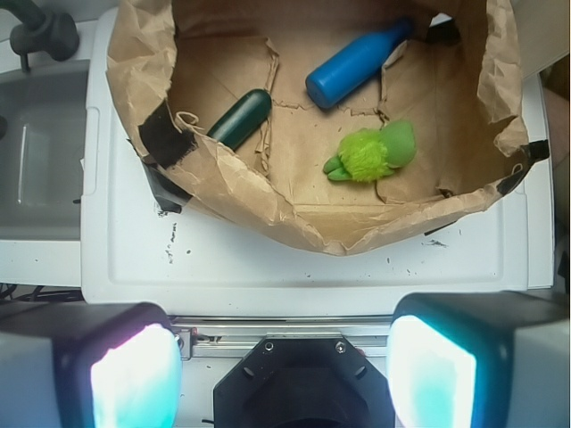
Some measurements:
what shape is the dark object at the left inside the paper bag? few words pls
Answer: Long, rounded cylinder
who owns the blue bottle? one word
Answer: Unknown
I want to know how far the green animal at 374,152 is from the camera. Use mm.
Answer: 232mm
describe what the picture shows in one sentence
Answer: An open brown paper bag, taped in place on a white surface, holds a few objects in blue and green, with a gripper visible at the bottom of the view.
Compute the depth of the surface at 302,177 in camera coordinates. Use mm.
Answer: 264mm
